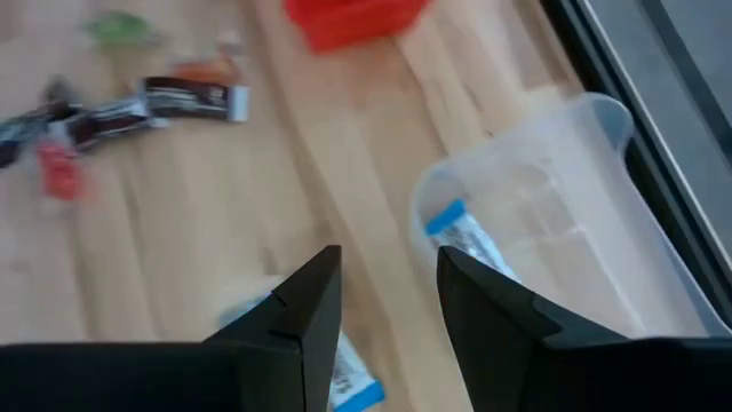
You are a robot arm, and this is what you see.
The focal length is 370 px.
**Question:** Need the left-right offset of the red basket at (341,23) wrt the fingertips. A rough figure will do.
**Answer:** Left by 3cm

**Question:** Find the distance between the red basket at (341,23) and the camera. A rough figure will do.
**Answer:** 25cm

